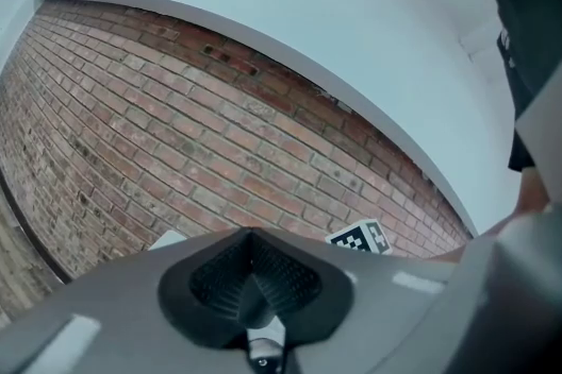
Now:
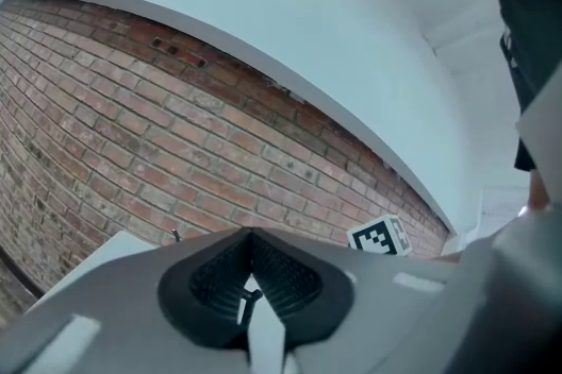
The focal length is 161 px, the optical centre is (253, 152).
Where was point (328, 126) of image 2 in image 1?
[373, 137]
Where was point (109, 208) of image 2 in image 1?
[158, 207]
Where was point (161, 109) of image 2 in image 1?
[215, 115]
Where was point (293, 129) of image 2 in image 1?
[340, 138]
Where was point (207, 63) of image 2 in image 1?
[258, 71]
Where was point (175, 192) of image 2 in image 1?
[226, 196]
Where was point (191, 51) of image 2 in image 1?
[242, 59]
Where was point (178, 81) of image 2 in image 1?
[231, 88]
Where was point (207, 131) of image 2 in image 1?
[259, 138]
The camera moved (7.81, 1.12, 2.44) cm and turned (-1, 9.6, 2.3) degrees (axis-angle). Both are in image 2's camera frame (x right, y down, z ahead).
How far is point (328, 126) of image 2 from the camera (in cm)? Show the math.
In image 1: (373, 137)
Lens distortion: too large to triangulate
Depth ~ 60.8 cm
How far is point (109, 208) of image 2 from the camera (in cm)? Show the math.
In image 1: (158, 207)
Lens distortion: too large to triangulate
Depth ~ 40.0 cm
